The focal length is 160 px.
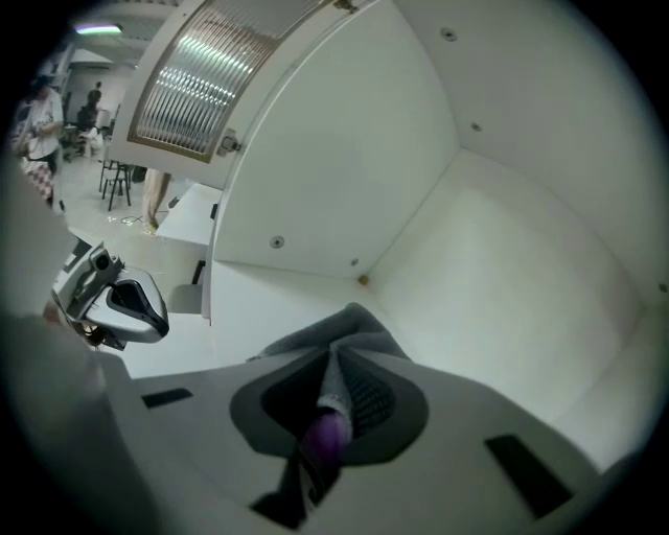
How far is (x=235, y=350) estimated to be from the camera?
10.0 cm

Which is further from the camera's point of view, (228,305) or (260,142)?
(228,305)

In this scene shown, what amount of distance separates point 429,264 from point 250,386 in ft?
0.82

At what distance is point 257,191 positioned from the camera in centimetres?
11.3

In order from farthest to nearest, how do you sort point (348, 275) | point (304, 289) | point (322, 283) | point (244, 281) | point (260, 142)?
1. point (348, 275)
2. point (322, 283)
3. point (304, 289)
4. point (244, 281)
5. point (260, 142)

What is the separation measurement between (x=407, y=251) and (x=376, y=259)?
55 mm

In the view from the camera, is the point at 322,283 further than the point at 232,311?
Yes

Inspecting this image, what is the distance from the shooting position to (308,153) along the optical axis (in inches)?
4.43

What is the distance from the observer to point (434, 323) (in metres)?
0.20

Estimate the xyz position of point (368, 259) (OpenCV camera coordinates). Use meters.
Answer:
(0.053, -0.013, 0.264)

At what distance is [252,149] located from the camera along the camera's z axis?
0.297ft

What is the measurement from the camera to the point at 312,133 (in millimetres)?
102

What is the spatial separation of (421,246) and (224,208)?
25.8 cm

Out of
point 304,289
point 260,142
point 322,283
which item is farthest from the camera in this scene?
point 322,283

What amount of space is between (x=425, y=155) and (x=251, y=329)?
0.927 feet

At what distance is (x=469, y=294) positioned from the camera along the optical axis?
0.580ft

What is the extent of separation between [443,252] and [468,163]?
154mm

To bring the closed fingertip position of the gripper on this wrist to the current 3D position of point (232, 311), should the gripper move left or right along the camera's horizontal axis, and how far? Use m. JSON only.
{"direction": "left", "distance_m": 0.077}

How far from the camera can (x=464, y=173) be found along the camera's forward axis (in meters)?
0.19

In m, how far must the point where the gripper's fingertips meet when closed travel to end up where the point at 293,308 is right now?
0.06

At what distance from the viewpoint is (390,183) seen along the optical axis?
0.579ft

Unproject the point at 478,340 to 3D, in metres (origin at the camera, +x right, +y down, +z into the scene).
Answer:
(0.189, 0.098, 0.159)

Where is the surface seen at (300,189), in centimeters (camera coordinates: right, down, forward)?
(-3.3, -6.9, 13.1)

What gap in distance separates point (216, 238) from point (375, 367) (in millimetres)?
157

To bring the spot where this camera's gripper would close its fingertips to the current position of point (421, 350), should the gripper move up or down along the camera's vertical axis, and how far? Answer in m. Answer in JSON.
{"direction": "down", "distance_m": 0.076}

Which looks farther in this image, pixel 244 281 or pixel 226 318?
pixel 244 281

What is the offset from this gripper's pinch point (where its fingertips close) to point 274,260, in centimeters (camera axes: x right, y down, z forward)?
(-6.3, -6.0, 6.1)
